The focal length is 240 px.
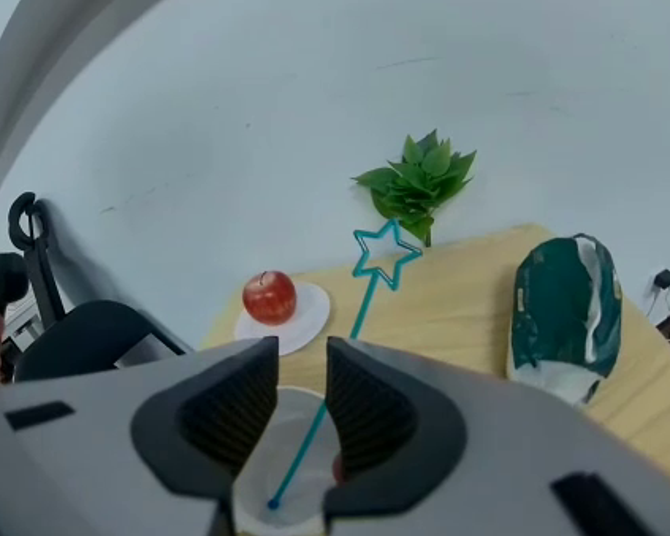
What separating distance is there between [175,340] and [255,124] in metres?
0.71

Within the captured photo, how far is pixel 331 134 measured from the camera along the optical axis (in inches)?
13.37

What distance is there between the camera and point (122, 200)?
421mm

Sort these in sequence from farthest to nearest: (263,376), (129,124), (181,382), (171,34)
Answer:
(129,124), (171,34), (263,376), (181,382)

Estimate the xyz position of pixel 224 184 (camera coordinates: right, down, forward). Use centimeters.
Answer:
(-20.5, -15.0, 39.2)

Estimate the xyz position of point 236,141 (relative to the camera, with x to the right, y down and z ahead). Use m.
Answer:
(-0.166, -0.213, 0.348)

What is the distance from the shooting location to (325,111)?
320mm

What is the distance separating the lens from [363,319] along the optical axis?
343mm

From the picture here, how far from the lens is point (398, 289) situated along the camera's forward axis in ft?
1.23

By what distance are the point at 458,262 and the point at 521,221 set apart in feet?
0.57

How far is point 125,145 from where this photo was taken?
1.137ft

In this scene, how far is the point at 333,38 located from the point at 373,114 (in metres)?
0.13

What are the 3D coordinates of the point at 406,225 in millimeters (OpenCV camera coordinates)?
(99, -56, 327)

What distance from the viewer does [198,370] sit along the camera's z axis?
75mm

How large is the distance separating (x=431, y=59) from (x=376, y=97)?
10.7 centimetres

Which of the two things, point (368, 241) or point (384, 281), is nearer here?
point (384, 281)

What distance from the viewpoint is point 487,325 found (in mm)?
276

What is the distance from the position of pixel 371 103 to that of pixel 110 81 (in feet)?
1.79

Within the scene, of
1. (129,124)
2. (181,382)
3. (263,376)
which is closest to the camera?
(181,382)

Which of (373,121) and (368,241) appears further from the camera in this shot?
(368,241)

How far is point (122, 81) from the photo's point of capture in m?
0.27

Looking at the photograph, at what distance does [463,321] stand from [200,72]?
551mm

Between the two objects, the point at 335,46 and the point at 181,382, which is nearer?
the point at 181,382
